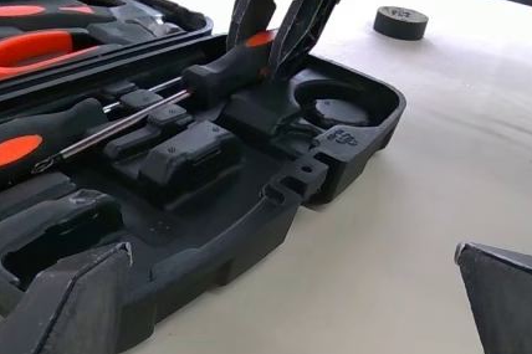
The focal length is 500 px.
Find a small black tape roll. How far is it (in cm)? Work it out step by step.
Position in the image: (402, 21)
Edge pixels: (376, 17), (425, 29)
Size in pixels = sqrt((425 - 376)^2 + (29 - 17)^2) = 50 px
Physical size: about 4.9 cm
Distance from the camera = focal length * physical size / size in pixels = 500 * 4.9 / 50 = 49.0 cm
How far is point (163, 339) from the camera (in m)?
0.17
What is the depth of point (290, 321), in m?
0.18
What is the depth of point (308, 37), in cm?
28.2
